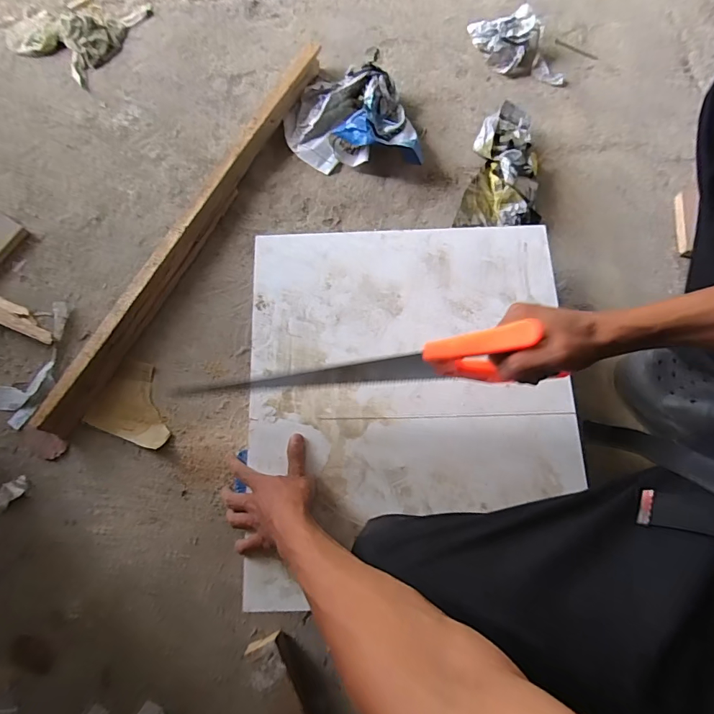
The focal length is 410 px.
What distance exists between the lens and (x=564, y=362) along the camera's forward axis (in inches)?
13.43

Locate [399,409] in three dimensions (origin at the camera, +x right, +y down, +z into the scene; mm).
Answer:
(55, 69, 535)

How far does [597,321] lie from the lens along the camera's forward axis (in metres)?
0.355

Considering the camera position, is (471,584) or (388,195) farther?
(388,195)

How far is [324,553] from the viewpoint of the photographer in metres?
0.335

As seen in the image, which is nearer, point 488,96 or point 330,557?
point 330,557

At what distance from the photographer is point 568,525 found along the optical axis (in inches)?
14.49

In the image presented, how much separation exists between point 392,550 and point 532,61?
2.942 ft

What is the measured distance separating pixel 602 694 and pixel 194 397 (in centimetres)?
57.6

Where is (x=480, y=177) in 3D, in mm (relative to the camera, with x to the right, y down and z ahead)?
(212, -308, 699)

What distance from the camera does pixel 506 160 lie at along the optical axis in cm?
64.1

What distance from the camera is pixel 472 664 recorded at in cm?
22.2

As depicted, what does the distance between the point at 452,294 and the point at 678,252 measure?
0.427 meters

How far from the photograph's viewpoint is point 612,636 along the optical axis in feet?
1.008

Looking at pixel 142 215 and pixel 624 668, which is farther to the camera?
pixel 142 215

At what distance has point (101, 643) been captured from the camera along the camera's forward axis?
550 mm

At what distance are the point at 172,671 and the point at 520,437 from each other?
0.557m

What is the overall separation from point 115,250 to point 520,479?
2.399 ft

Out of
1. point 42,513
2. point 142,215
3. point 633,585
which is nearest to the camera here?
point 633,585

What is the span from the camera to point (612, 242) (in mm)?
695

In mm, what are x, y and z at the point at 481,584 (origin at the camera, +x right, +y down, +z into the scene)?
(106, 193, 345)

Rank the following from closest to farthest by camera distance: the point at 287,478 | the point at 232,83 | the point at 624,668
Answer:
the point at 624,668
the point at 287,478
the point at 232,83

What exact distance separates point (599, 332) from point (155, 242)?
67.0 cm
